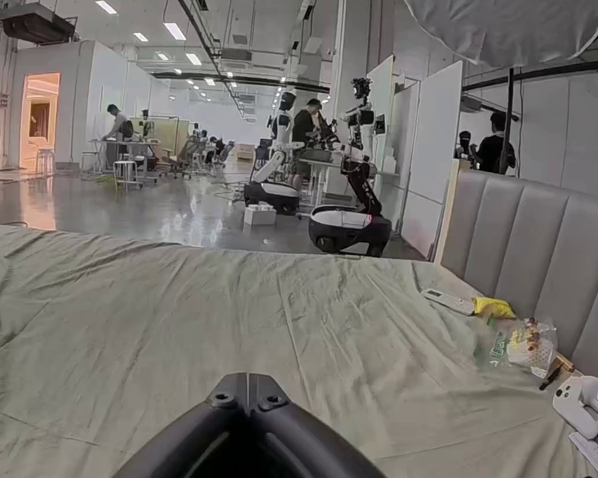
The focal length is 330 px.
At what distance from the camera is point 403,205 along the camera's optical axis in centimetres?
356.2

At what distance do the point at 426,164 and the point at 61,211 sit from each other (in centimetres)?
401.1

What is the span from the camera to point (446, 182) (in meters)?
2.571

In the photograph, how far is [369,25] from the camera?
5.280m

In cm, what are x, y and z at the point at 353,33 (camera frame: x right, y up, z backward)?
(110.6, 373.2, -529.7)

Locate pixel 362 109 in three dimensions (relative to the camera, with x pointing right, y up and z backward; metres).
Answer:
(0.544, 1.059, -2.575)

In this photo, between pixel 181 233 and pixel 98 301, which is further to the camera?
pixel 181 233

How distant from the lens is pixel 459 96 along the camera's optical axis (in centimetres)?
233.8

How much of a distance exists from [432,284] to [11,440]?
100.6 cm

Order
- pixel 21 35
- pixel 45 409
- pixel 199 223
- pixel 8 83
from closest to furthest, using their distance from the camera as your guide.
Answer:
pixel 45 409
pixel 199 223
pixel 21 35
pixel 8 83

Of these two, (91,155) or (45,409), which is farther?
(91,155)

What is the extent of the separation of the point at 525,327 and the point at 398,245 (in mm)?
2764

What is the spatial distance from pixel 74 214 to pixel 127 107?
421.6cm

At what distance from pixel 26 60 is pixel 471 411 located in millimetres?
8642

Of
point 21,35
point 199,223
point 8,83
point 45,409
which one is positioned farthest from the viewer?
point 8,83

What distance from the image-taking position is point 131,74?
6.165 metres

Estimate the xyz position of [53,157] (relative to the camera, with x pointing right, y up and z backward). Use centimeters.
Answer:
(-505.4, 174.5, -543.9)

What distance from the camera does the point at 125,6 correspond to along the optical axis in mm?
5382

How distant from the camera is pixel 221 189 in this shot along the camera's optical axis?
5452 millimetres

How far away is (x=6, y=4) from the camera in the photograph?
3652 millimetres

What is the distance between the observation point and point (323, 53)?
21.690 feet

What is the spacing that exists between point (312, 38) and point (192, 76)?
9.129ft

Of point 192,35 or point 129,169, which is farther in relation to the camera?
point 192,35
